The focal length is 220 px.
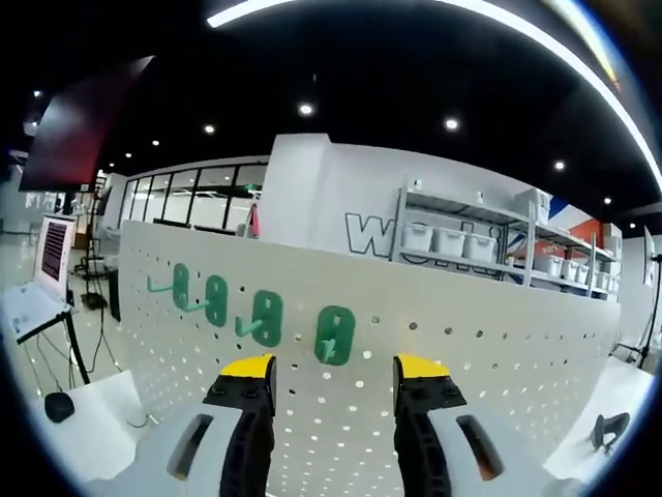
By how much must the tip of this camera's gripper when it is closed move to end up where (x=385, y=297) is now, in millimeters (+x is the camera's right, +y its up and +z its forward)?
(21, 29, 9)

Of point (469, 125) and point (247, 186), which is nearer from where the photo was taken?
point (469, 125)

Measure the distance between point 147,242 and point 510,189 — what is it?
3415mm

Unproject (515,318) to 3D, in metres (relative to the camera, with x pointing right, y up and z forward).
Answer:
(0.135, -0.046, 0.117)

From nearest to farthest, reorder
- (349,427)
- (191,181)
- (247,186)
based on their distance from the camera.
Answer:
(349,427) → (247,186) → (191,181)

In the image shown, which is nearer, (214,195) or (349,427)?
(349,427)

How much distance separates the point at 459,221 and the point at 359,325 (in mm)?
2699

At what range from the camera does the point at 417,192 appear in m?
1.868

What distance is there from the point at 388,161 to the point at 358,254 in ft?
4.080

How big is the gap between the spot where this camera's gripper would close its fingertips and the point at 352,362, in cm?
2.4

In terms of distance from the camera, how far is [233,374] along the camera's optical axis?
0.257 ft

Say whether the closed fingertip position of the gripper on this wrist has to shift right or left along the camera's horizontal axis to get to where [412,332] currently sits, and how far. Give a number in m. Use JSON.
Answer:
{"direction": "right", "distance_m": 0.040}

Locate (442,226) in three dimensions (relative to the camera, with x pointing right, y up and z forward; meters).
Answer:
(1.282, 0.360, 2.374)

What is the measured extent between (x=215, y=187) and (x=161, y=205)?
5.895 ft

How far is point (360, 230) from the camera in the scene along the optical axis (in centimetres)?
256.1

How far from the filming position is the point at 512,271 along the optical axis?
172.0cm

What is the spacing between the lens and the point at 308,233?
2490 mm

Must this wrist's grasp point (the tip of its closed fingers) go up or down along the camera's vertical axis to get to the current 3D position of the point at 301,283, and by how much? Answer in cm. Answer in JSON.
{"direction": "up", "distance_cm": 3.7}

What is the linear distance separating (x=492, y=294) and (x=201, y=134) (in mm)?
4438

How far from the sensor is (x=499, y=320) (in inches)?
4.72

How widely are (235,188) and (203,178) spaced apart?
97.7cm

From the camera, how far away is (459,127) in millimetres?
2092

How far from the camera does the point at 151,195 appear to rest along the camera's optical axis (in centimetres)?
384.5

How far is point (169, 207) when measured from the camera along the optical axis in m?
3.785

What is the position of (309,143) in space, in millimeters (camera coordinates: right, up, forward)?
(-309, 1404, 2452)

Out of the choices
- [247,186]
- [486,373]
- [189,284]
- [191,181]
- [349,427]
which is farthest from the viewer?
[191,181]

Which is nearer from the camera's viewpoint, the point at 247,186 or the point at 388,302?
the point at 388,302
